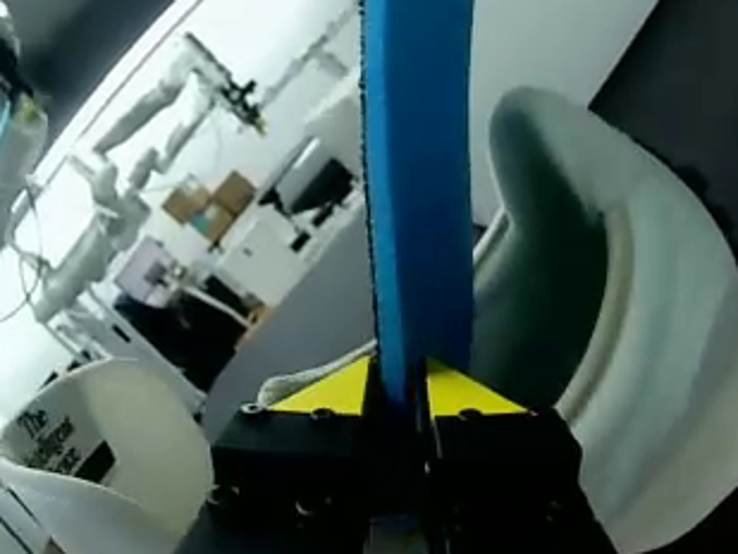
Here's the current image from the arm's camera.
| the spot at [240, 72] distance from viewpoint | 446 cm |
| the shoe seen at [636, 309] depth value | 10 cm |
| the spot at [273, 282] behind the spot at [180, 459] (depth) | 369 cm |
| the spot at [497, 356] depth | 16 cm |
